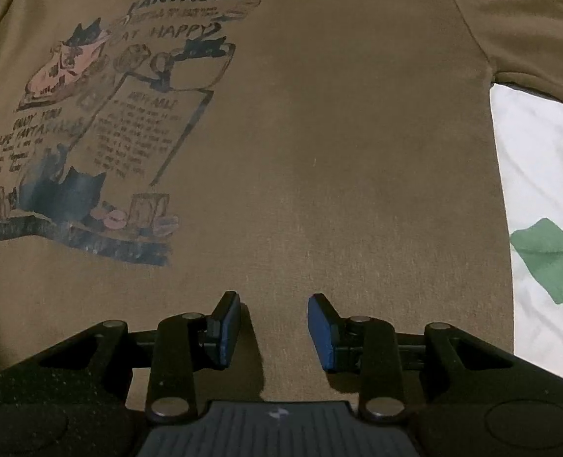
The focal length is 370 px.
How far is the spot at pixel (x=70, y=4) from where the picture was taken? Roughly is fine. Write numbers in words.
thirty centimetres
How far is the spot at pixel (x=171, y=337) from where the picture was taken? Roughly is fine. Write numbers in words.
eight centimetres
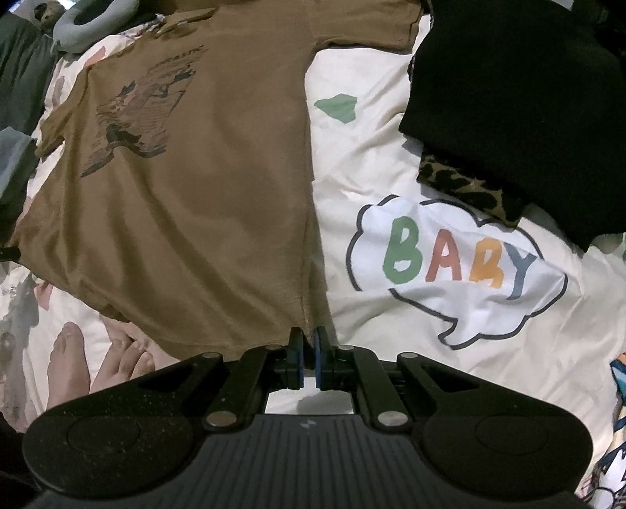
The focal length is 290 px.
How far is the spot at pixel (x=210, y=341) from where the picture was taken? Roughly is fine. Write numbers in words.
twenty-one centimetres
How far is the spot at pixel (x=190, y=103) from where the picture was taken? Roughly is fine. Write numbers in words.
thirty-one centimetres
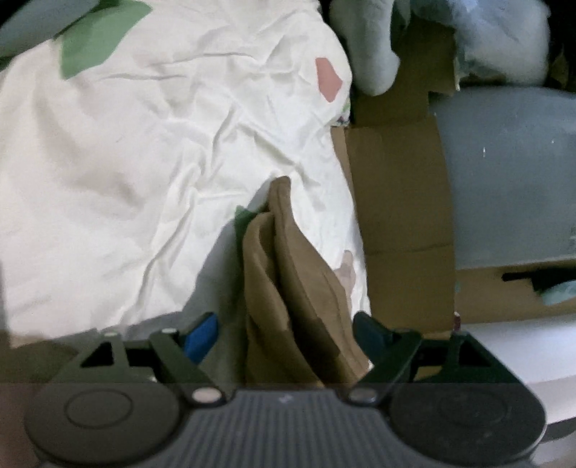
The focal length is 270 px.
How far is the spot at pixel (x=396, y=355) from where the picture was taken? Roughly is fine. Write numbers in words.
eight centimetres
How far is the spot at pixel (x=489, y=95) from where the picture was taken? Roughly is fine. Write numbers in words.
thirty-six centimetres
